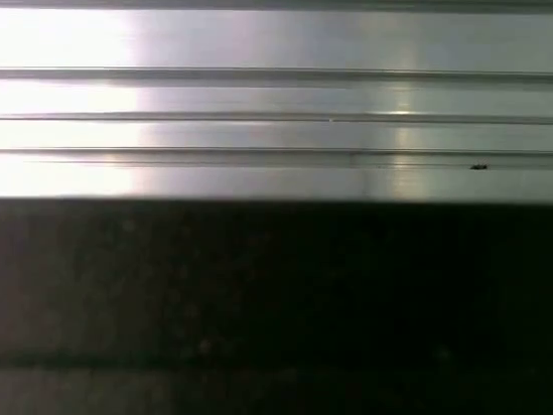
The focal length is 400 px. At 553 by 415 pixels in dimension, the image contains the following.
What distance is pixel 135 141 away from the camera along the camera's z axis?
19.9 cm

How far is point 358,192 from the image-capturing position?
0.208 meters

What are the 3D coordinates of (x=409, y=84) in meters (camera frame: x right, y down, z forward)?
(0.067, -0.062, 0.203)

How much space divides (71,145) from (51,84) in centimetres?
3.2

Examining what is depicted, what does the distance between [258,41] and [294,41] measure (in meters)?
0.018

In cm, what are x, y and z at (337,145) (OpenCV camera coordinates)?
(3.1, -3.1, 20.3)

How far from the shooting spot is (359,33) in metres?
0.201

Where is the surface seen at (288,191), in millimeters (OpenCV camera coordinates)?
(6, -8, 207)

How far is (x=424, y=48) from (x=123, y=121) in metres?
0.156

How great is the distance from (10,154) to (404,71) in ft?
0.666

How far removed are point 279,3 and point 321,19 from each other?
0.074 feet

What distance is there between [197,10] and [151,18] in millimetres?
23

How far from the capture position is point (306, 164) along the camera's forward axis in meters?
0.205

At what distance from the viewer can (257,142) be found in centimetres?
20.2

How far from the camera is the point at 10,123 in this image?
0.643ft

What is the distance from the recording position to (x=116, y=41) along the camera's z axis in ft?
0.640

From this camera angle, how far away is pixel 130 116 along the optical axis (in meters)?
0.198

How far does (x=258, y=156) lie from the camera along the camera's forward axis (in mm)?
203
